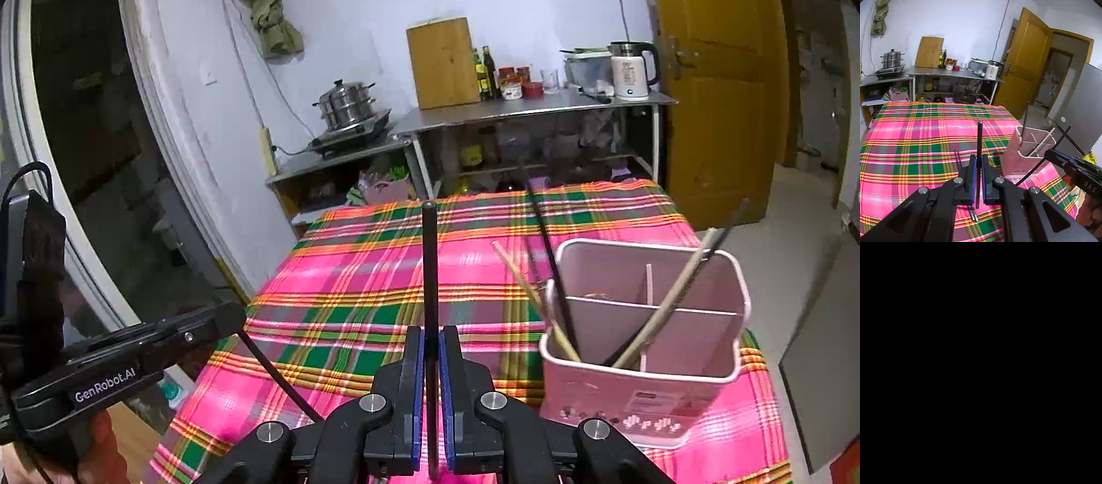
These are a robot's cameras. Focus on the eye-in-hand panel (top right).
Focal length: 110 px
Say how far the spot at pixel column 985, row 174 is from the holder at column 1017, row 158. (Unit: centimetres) 22.9 centimetres.
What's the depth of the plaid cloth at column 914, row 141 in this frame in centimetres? 34.5 centimetres.
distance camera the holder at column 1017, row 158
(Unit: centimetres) 28.5 centimetres.
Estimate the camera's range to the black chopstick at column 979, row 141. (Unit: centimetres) 10.9 centimetres.
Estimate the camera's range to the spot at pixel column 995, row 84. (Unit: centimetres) 143.8 centimetres.
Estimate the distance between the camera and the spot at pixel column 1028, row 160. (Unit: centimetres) 27.9 centimetres.
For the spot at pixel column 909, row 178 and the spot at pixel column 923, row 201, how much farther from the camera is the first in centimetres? 18.4 centimetres.
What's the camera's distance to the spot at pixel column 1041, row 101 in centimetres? 354.1 centimetres.
